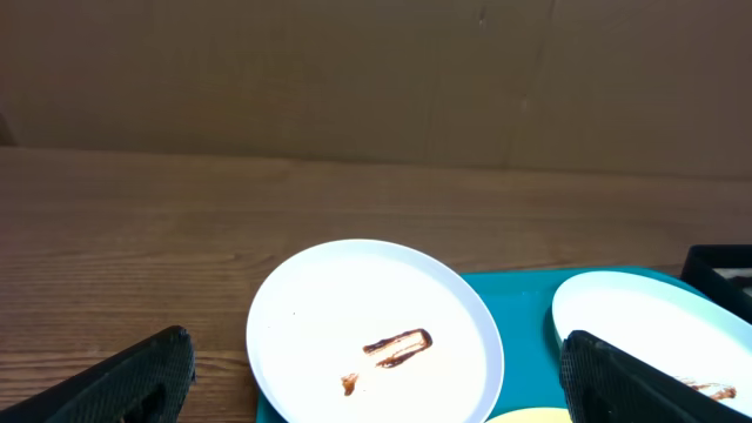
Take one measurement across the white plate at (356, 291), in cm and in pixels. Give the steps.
True size ~ 18.1 cm
Edges: (247, 331), (497, 331)
Size in the image = 497 - 247 = 250 px
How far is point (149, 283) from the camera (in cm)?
33.5
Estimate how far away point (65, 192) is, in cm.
45.0
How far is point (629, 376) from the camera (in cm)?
7.1
